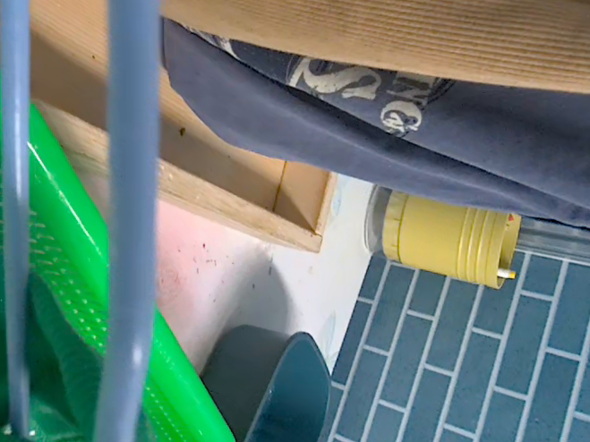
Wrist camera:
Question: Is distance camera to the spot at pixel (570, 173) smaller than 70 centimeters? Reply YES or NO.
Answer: YES

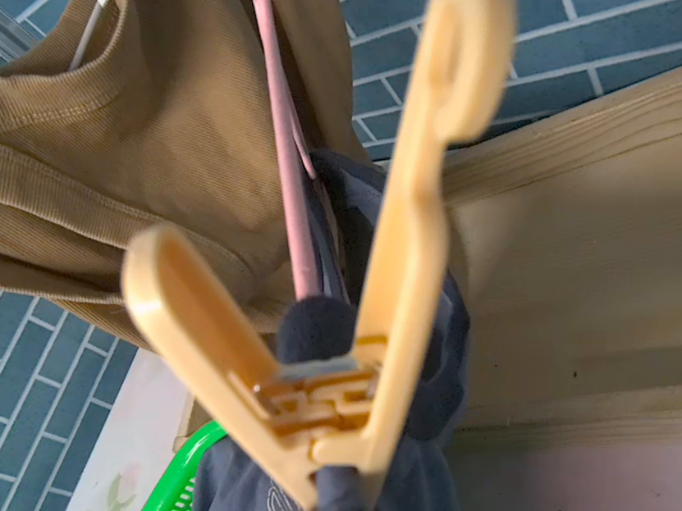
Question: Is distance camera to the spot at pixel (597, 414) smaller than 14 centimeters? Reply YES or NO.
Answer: NO

